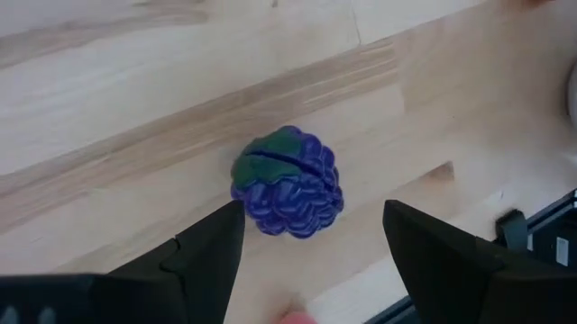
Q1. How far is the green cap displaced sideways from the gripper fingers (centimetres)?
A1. The lateral shift required before the jaws line up with the green cap is 2.2 centimetres to the left.

